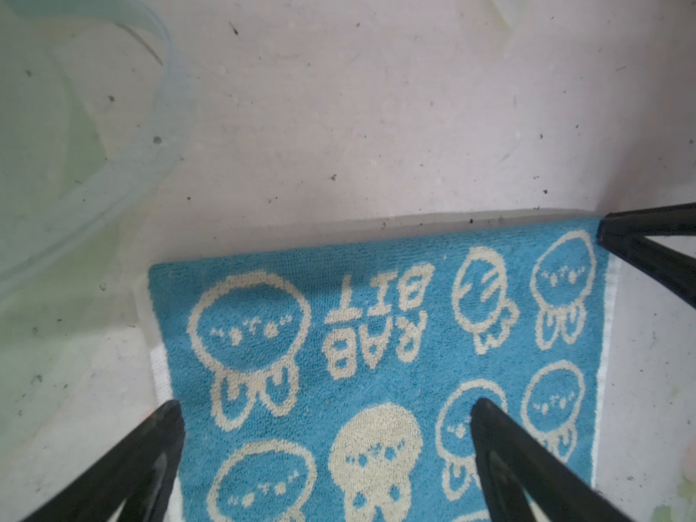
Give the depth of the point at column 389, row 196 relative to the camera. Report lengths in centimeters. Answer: About 14.4 cm
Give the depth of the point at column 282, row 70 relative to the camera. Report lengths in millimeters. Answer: About 119 mm
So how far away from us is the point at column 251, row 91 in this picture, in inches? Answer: About 4.6 in
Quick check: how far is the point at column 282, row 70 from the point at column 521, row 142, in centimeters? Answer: About 13.0 cm
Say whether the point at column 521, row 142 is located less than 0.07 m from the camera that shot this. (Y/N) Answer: N
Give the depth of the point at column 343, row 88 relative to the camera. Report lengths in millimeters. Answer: About 128 mm
